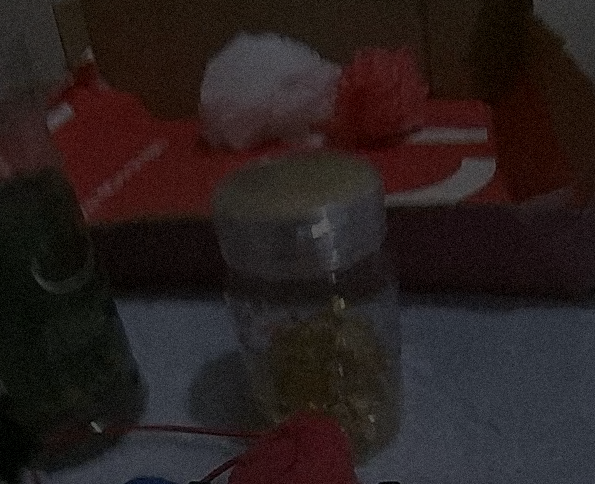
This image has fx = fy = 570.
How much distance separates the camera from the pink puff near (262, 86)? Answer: Its depth is about 34.5 centimetres.
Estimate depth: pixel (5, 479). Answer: Pixel (5, 479) sits about 14.1 centimetres away.
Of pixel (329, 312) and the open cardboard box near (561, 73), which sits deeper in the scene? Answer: The open cardboard box near (561, 73).
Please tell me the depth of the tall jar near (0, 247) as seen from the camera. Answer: The depth is 13.0 centimetres.
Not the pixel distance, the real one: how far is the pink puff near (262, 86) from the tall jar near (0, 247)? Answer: I get 24.1 centimetres.
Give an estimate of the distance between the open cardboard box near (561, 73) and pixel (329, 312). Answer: Best guess: 19.0 centimetres.
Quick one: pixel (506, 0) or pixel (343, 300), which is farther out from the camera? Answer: The more distant is pixel (506, 0).
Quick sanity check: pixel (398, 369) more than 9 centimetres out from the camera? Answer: yes
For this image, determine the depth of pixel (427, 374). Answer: Roughly 17.4 centimetres from the viewpoint.
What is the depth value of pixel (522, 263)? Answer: 18.8 centimetres, roughly.
